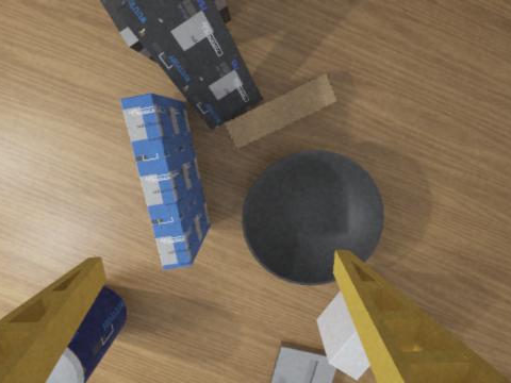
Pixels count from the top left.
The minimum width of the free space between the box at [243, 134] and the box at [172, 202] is 4.0 cm.
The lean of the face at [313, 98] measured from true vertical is 90 deg.
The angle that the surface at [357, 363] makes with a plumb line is 90 deg.
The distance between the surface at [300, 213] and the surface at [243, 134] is 11.2 cm.
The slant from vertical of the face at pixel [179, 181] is 0 deg.
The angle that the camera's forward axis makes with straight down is 12 deg.
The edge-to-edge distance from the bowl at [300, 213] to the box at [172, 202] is 4.1 cm.
